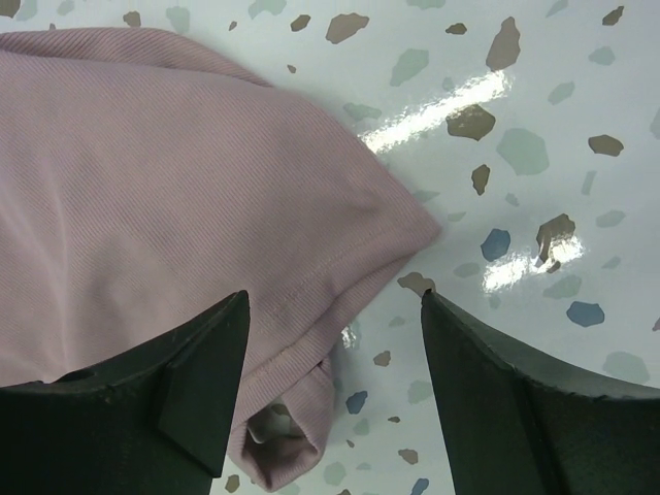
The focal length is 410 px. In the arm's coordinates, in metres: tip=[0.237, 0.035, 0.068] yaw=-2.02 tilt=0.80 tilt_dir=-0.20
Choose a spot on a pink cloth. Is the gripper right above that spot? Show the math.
Pink cloth: pixel (170, 183)
Going straight down, the gripper lands at: (363, 278)
Offset right in the picture ≈ -0.079 m
Offset up in the picture ≈ 0.046 m
Picture right, in the arm's axes = (cos(yaw), sin(yaw)) = (cos(-2.02), sin(-2.02)) = (-0.434, -0.901)
Picture up, in the arm's axes = (-sin(yaw), cos(yaw)) = (0.901, -0.434)
Move = offset right · picture right + offset up · picture up = -0.079 · (-0.434, -0.901) + 0.046 · (0.901, -0.434) = (0.076, 0.051) m
Goal = tip + move = (0.237, 0.035) + (0.076, 0.051) = (0.313, 0.086) m
Length of the move = √(0.076² + 0.051²) = 0.092 m
Lined up (within 0.02 m)? 0.092 ≥ 0.02, so no
